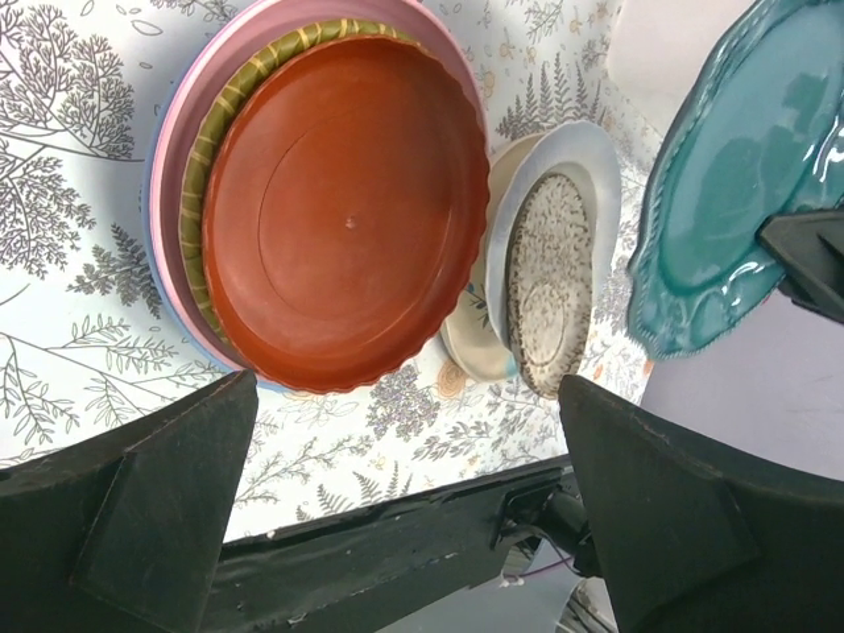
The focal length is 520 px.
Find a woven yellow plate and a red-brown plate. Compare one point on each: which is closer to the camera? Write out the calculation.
Woven yellow plate: pixel (232, 98), depth ~ 19.6 cm
Red-brown plate: pixel (347, 198), depth ~ 25.8 cm
Comparison: 19.6 < 25.8
Answer: woven yellow plate
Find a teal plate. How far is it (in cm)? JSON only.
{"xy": [752, 152], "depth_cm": 25.0}
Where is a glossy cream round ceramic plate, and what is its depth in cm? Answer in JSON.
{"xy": [470, 339], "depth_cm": 41.1}
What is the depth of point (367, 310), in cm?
29.5
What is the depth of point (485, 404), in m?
0.47
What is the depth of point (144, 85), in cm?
21.1
